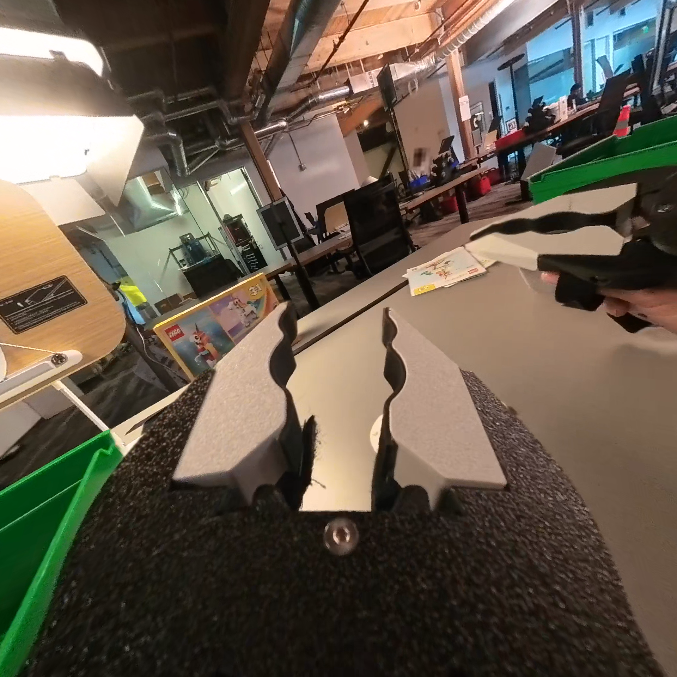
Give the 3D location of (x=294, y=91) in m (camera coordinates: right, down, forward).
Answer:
(-0.779, -4.352, 4.997)

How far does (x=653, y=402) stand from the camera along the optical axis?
187 mm

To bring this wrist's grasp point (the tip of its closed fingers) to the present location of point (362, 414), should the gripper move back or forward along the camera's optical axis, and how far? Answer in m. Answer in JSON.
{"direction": "forward", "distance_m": 0.139}

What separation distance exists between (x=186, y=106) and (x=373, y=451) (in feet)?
18.67

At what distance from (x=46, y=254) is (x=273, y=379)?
0.41 meters

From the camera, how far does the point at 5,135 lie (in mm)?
316

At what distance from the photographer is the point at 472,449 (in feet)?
0.23

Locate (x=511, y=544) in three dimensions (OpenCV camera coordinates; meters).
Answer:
(0.031, 0.037, 0.052)

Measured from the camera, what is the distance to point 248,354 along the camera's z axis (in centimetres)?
9.9

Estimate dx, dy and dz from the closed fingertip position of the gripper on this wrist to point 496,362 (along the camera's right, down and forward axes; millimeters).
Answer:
(156, 39, 128)

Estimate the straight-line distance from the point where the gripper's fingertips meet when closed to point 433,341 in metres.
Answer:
0.24

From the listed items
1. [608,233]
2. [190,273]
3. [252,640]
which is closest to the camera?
[252,640]

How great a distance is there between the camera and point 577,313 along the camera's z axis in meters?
0.29

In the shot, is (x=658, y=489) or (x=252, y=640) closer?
(x=252, y=640)

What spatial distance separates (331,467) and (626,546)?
0.599ft

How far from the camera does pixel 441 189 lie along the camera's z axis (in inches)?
113.32

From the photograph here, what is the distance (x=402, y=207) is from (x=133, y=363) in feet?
16.35

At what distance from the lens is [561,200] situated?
0.693 ft

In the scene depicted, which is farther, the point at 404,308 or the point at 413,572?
the point at 404,308

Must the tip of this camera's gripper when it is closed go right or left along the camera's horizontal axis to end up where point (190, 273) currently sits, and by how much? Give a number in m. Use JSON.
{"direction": "left", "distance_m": 1.568}

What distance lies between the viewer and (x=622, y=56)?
4.75 m

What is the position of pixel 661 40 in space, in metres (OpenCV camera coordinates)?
(1.377, -1.272, 1.210)

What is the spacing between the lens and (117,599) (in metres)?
0.04

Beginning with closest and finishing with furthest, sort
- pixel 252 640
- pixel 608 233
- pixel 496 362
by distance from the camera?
1. pixel 252 640
2. pixel 608 233
3. pixel 496 362

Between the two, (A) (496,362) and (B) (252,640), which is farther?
(A) (496,362)

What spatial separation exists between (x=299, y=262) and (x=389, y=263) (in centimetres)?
73.9

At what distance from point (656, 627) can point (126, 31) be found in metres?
4.76
